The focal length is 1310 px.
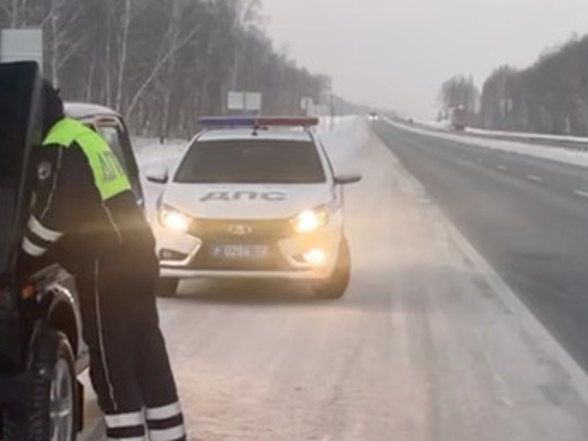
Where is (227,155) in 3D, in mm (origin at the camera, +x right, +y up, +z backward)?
(-731, 711, -14294)

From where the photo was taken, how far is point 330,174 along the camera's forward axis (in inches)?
561

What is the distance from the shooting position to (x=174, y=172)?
1424 centimetres

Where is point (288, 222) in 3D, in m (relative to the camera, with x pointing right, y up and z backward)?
(-0.05, -0.02, -13.14)

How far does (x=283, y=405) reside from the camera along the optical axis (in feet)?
27.9

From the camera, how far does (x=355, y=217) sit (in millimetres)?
25489

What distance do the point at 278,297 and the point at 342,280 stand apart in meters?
0.86

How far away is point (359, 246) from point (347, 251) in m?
5.87

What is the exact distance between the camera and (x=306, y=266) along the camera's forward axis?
13.1 m

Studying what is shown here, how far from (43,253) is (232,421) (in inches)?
96.4

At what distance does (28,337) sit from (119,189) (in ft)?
2.76

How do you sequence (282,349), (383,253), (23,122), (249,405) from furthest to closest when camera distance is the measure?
(383,253) → (282,349) → (249,405) → (23,122)

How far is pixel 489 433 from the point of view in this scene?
784cm

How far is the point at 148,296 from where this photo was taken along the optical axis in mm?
6468

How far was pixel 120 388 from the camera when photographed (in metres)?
6.38

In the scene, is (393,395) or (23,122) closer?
(23,122)

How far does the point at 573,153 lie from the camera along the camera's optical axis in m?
76.8

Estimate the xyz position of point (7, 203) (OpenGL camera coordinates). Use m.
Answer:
(-1.30, 0.08, -5.90)

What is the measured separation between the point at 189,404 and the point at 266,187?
5.27m

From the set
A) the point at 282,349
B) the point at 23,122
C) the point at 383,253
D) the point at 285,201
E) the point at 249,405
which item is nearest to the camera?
the point at 23,122

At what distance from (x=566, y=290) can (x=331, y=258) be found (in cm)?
321

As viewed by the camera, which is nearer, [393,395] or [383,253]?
[393,395]
